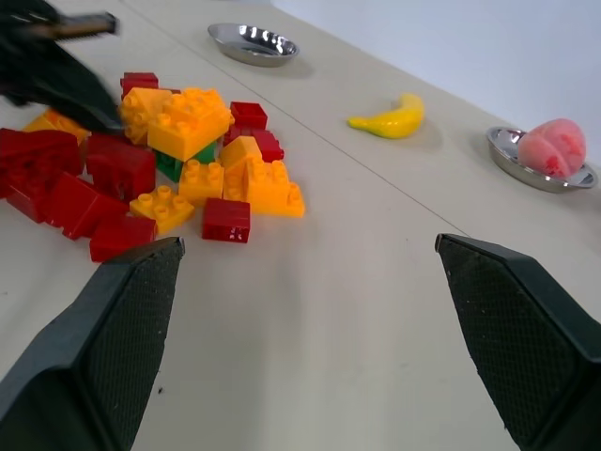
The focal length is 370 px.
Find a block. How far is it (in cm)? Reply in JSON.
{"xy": [165, 207], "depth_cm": 24.6}
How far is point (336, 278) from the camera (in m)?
0.252
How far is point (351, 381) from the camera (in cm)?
19.8
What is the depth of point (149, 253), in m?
0.083
